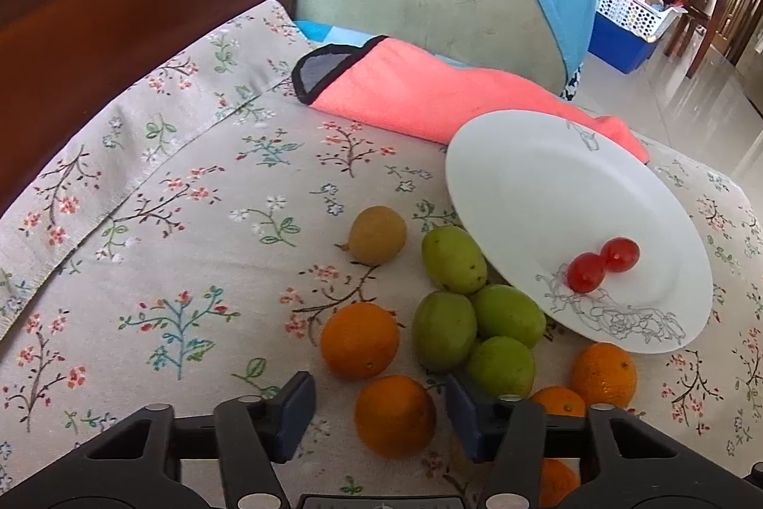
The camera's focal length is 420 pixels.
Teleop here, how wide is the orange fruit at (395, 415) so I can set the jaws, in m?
0.030

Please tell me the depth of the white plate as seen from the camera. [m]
0.261

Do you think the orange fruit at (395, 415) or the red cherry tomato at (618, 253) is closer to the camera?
orange fruit

